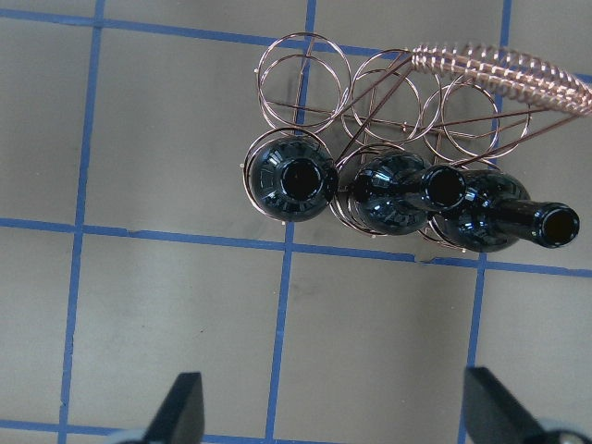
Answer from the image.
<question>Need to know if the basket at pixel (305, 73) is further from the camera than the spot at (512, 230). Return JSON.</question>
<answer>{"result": true}</answer>
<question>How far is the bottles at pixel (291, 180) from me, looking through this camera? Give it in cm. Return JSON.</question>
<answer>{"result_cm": 25.3}</answer>
